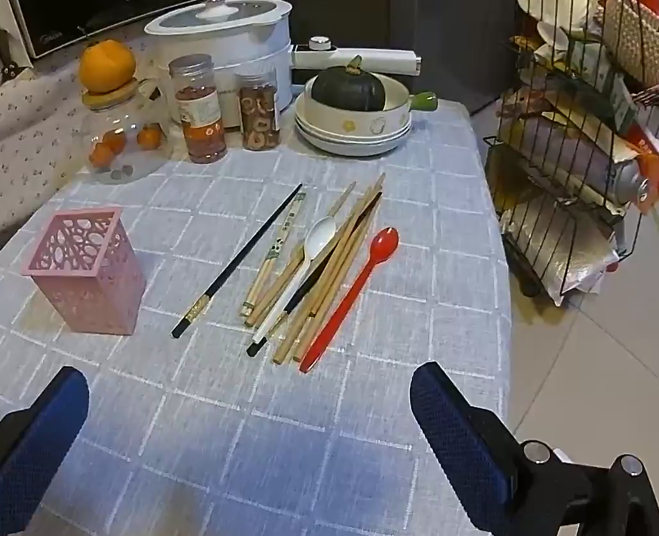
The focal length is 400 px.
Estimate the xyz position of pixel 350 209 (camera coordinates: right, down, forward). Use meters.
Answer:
(0.025, -0.068, 0.463)

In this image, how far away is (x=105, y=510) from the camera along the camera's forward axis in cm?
22.5

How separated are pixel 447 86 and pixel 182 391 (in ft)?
3.156

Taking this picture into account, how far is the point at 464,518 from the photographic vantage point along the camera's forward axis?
243mm

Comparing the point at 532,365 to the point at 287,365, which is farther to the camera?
the point at 532,365

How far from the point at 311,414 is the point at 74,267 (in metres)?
0.253

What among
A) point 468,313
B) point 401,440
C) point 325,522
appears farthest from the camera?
point 468,313

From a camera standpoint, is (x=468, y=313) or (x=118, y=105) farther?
(x=118, y=105)

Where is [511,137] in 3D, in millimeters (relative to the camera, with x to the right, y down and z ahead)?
(335, -225, 629)

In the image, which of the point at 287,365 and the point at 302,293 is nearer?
the point at 287,365

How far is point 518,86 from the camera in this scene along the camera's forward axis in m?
0.595

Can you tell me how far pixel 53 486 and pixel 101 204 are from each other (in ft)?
1.206

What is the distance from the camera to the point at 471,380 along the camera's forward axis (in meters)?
0.322

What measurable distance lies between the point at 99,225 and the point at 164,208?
0.486ft

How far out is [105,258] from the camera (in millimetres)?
274

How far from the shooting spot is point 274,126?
531 millimetres

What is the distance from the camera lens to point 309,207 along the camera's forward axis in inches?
18.28

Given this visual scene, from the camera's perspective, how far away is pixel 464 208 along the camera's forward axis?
1.544ft

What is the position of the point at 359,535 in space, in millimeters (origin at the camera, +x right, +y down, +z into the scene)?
(31, 188, 236)

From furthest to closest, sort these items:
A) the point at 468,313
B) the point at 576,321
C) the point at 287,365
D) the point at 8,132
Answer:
the point at 576,321, the point at 8,132, the point at 468,313, the point at 287,365

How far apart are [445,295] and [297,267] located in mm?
152

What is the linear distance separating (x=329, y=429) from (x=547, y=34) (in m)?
0.600

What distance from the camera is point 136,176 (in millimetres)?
502
